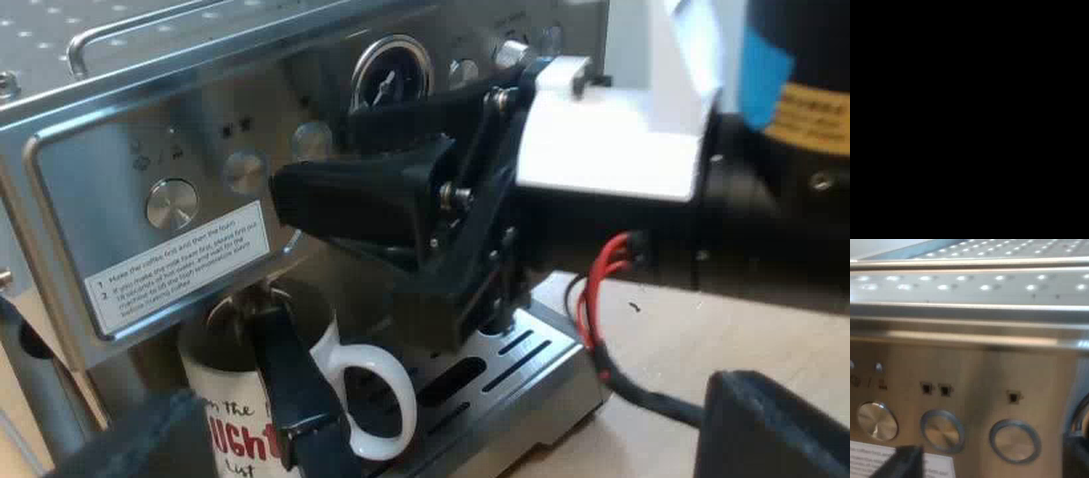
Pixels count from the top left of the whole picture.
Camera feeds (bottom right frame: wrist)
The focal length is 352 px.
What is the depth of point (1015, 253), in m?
0.214
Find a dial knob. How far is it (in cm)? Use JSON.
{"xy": [877, 420], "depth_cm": 14.8}
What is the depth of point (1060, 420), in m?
0.120
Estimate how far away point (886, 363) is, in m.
0.132
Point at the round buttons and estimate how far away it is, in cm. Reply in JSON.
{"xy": [942, 430], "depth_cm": 13.9}
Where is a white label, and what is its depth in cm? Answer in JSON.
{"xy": [854, 460], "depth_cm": 16.6}
